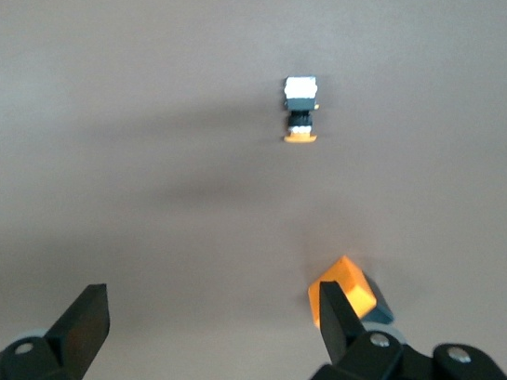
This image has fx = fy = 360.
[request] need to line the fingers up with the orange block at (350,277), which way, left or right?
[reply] right
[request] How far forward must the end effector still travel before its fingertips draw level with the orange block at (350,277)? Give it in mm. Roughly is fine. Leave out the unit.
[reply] 266
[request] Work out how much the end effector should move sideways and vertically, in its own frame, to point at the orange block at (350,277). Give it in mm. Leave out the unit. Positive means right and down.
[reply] 153, 119
